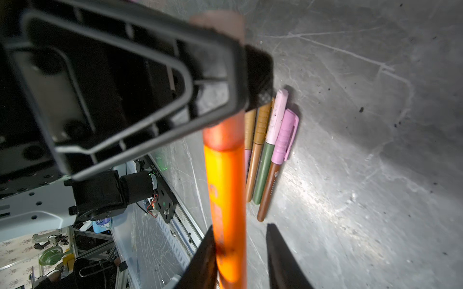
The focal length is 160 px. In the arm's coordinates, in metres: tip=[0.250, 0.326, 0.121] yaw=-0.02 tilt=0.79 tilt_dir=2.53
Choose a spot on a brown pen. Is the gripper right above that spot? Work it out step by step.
Brown pen: at (258, 134)
Where the gripper would land: (304, 183)
Offset right in the picture ≈ -0.051 m
Offset up in the picture ≈ 0.049 m
Picture right, in the arm's axes = (cos(yaw), sin(yaw)) = (cos(-0.02), sin(-0.02)) = (1.000, -0.020)
Picture up, in the arm's axes = (-sin(yaw), cos(yaw)) = (0.020, 1.000)
Move = offset right · picture right + offset up · picture up = -0.051 · (1.000, -0.020) + 0.049 · (0.020, 1.000) = (-0.050, 0.050) m
Goal = tip + move = (0.250, 0.326) + (-0.050, 0.050) = (0.200, 0.376) m
Distance to move = √((-0.050)² + 0.050²) = 0.071 m
Lined up (within 0.02 m)? 0.071 ≥ 0.02, so no
